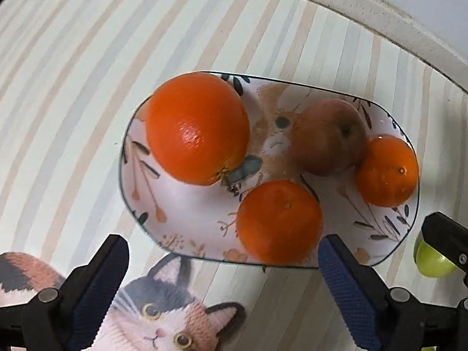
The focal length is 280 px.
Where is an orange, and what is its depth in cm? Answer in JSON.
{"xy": [198, 127], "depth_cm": 17.3}
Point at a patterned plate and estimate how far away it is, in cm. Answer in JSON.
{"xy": [190, 220], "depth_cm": 22.6}
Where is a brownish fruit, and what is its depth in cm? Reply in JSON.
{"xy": [327, 133], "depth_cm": 19.0}
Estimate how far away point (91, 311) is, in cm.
7.4
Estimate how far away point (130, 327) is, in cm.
20.9
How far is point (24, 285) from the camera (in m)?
0.21
